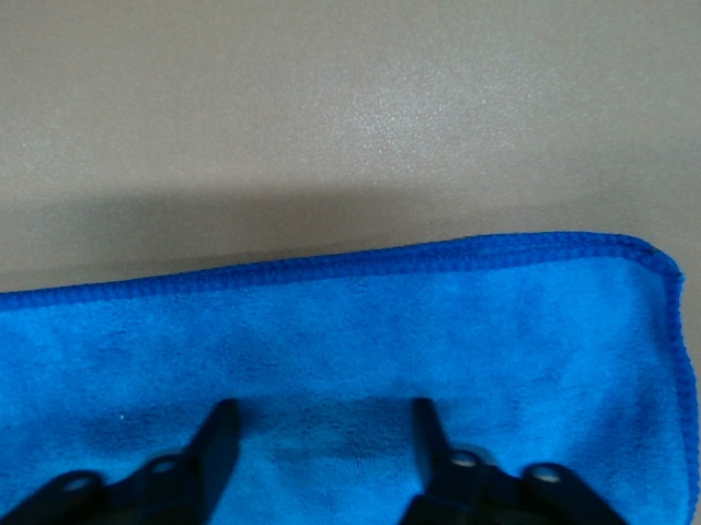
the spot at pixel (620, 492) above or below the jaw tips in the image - below
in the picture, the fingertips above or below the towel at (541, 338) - below
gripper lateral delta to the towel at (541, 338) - 3 inches right
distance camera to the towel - 6 inches
